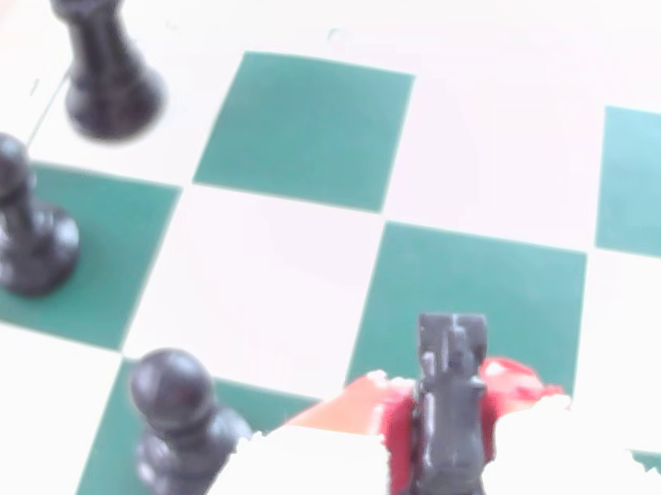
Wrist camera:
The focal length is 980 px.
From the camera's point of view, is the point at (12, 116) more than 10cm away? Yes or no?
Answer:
Yes.
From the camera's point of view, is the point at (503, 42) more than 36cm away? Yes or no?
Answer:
No.
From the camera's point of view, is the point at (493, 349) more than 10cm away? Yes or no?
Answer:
Yes.
